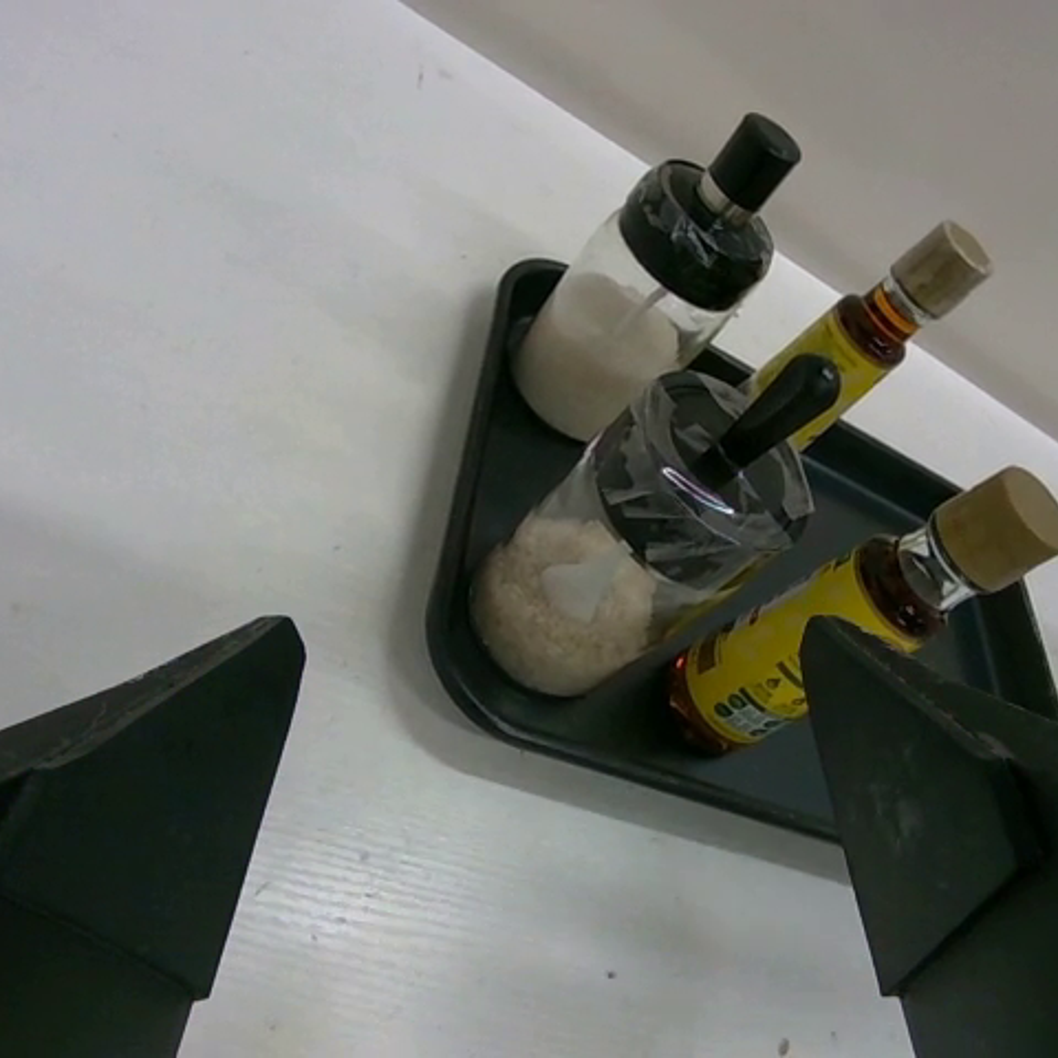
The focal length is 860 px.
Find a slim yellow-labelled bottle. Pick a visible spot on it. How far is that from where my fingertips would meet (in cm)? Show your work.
Where the fingertips would meet: pixel (547, 637), depth ≈ 14.9 cm
Slim yellow-labelled bottle: pixel (940, 270), depth ≈ 32.1 cm
Ahead = object depth - fingertip depth = 32.1 - 14.9 = 17.2 cm
Right of the fingertips ≈ 14.2 cm
Down from the fingertips ≈ -11.9 cm
Distance = √(ahead² + right² + down²) = √(17.2² + 14.2² + (-11.9)²) = 25.3 cm
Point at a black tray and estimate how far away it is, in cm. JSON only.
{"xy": [618, 732], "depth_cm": 31.3}
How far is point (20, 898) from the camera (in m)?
0.078
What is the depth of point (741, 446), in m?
0.237
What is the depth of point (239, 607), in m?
0.262
